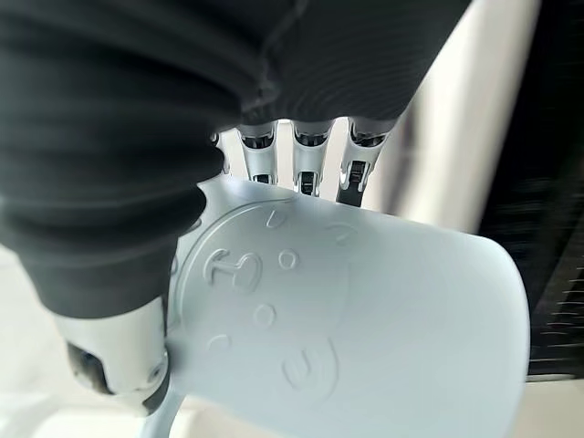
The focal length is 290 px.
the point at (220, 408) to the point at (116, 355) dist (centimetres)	4.4
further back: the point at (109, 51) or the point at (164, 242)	point at (164, 242)
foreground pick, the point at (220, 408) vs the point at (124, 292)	point at (124, 292)
